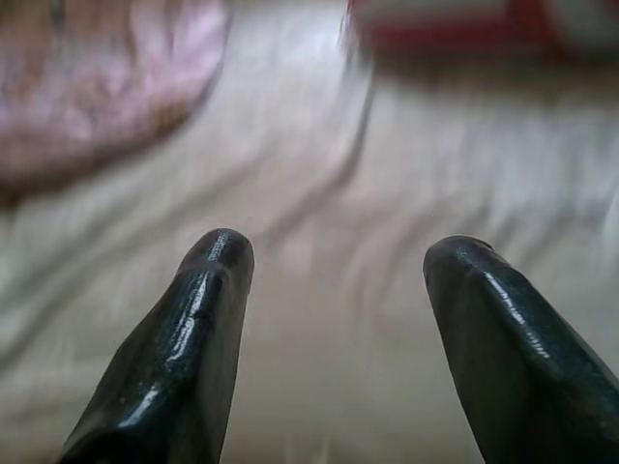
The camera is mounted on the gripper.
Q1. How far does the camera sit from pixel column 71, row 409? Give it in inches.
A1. 10.8 inches, roughly.

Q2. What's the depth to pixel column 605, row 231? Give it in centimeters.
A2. 38.7 centimeters from the camera.

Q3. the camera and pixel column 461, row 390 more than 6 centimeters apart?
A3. yes

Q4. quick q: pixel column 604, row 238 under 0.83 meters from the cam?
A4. yes

